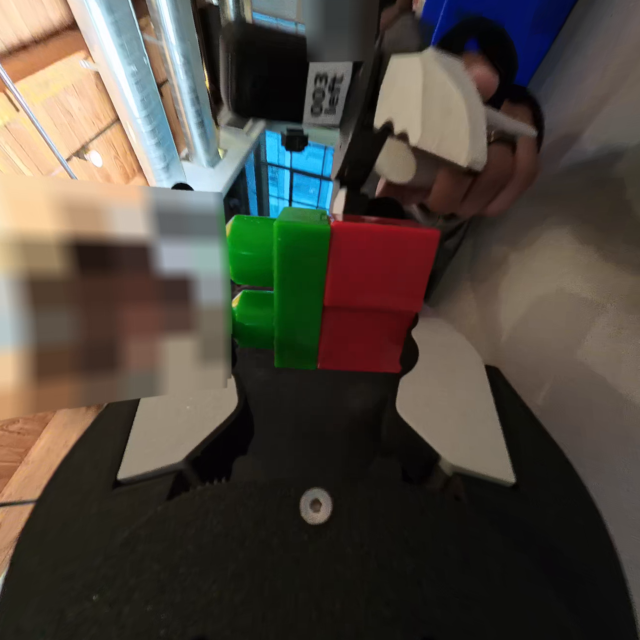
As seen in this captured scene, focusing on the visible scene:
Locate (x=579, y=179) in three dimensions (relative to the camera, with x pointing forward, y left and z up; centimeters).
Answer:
(17.6, -17.0, 9.2)

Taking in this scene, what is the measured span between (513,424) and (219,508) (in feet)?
0.232

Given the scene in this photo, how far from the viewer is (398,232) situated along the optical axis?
0.091 metres

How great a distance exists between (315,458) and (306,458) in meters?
0.011

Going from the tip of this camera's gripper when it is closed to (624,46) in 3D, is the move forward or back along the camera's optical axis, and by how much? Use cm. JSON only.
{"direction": "forward", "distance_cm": 2.2}

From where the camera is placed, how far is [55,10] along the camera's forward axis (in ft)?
7.035

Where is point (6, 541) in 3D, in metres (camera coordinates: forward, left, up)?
(2.636, 3.074, -2.178)

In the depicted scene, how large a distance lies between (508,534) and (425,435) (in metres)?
0.022

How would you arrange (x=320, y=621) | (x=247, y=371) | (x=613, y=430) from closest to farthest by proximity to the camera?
1. (x=320, y=621)
2. (x=613, y=430)
3. (x=247, y=371)

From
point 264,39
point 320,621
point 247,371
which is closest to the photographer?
point 320,621

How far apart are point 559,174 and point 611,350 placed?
5.38 inches

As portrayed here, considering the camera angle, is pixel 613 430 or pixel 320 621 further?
pixel 613 430

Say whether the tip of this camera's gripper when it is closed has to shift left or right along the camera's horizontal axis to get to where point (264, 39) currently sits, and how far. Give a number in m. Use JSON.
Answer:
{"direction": "left", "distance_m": 0.030}

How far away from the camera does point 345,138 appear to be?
17.5cm

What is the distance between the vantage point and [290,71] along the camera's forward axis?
6.31 inches

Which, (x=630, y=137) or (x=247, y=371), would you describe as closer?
(x=630, y=137)

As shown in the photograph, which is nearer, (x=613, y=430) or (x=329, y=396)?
(x=613, y=430)

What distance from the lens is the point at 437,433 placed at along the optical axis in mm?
66

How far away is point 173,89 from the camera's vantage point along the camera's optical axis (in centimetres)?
290.7

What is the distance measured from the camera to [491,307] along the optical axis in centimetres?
23.5

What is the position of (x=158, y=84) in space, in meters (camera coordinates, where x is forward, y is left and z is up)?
(3.282, 1.978, 2.874)

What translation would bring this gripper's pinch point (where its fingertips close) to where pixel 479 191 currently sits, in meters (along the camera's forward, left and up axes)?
(0.019, -0.097, 0.068)

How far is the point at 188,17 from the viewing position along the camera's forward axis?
8.420 feet

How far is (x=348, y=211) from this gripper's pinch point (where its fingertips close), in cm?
6.3

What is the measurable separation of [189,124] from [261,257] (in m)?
4.106

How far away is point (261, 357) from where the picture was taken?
411mm

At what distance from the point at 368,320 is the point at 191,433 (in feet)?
0.234
